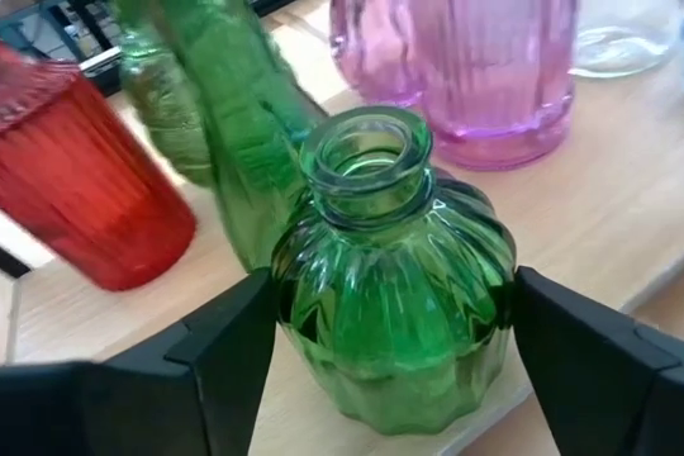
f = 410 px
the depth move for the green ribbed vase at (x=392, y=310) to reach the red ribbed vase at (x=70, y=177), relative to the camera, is farther
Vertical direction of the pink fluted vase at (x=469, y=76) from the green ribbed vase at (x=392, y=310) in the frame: up
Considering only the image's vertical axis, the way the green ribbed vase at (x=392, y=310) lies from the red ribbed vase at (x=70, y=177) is down.
